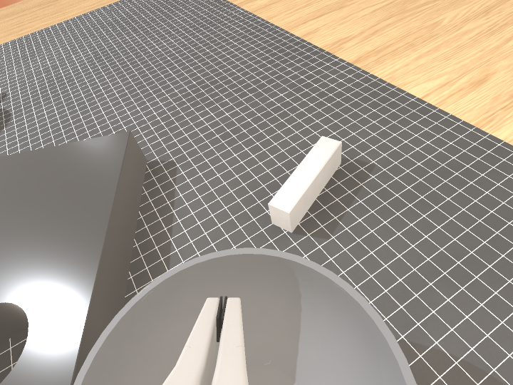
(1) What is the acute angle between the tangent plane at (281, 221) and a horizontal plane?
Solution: 90 deg
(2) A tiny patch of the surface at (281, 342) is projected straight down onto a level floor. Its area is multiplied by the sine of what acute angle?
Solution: 48 deg
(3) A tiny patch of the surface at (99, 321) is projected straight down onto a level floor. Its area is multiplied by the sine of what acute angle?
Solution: 0 deg
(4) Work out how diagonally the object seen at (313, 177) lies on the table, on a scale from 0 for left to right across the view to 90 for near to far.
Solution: 55 deg
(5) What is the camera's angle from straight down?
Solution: 42 deg
